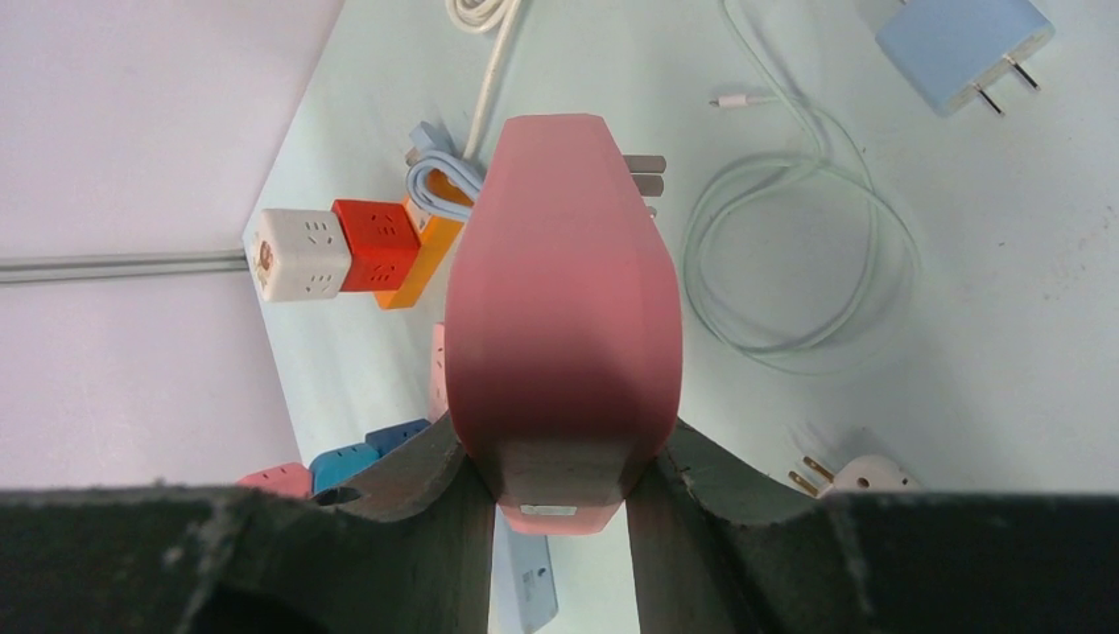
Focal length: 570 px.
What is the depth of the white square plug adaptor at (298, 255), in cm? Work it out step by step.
True span ≈ 8.3 cm
Opposite edges: (247, 255), (350, 255)
Span in pixels = 350 - 247 = 103 px
Depth = focal length × true span / span in pixels = 570 × 8.3 / 103 = 45.9 cm
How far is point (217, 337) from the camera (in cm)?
94.8
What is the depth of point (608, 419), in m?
0.084
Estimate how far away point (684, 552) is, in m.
0.071
